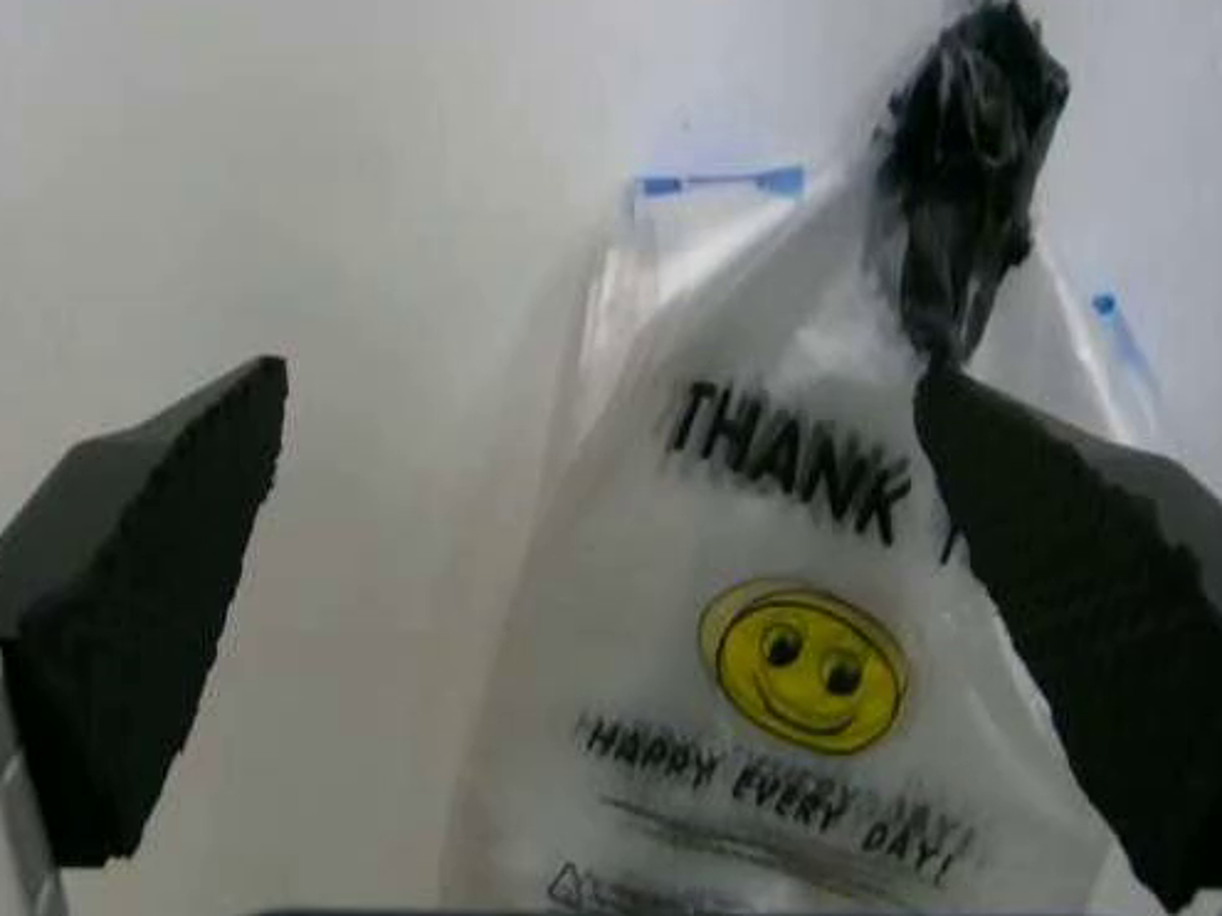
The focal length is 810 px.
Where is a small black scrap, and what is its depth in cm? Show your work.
Position in the image: (983, 102)
Edges: (883, 157), (1032, 194)
Size in the image = √((1032 - 883)² + (194 - 157)²) = 154 px
Physical size ≈ 7.2 cm
Distance = focal length × physical size / size in the image = 810 × 7.2 / 154 = 37.9 cm
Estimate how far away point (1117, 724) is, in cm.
8.7
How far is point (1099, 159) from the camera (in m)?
0.418
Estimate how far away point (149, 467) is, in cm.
9.0
